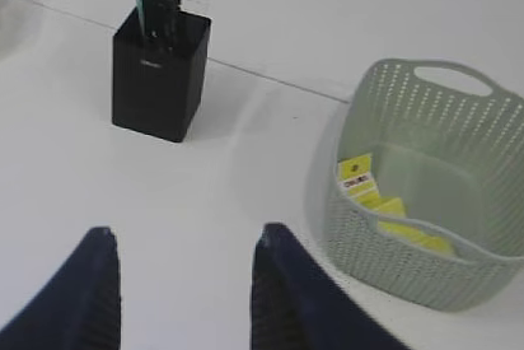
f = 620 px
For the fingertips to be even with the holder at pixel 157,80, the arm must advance 42.4 cm.
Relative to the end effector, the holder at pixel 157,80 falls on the left.
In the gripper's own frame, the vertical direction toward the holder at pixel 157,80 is down.
